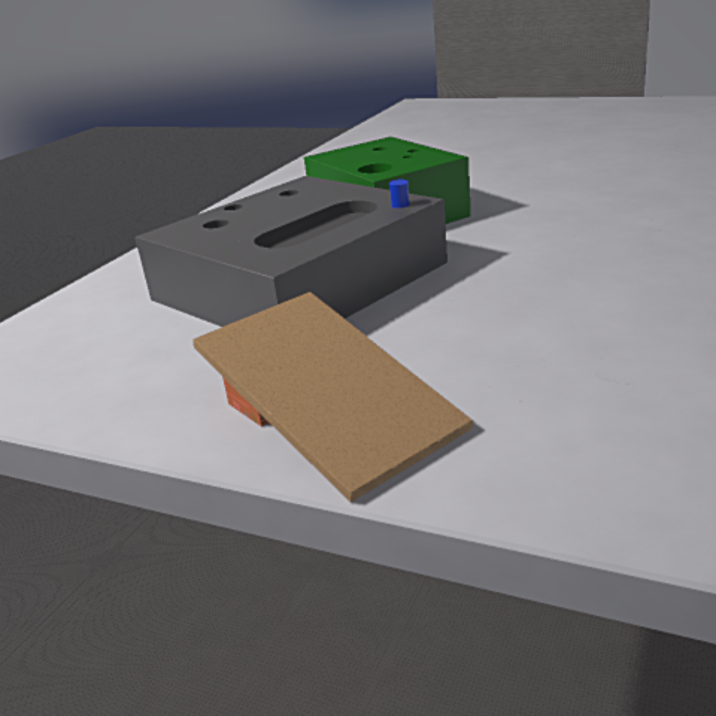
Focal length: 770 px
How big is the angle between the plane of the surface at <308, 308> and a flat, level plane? 14 deg.
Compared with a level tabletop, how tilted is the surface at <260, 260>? 0 deg.
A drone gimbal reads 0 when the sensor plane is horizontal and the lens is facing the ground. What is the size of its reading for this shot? 62 deg.
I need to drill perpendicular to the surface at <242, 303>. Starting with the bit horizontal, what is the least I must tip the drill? 0 deg.
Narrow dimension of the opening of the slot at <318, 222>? 4.0 cm.
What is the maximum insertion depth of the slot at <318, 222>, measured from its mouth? 1.0 cm.
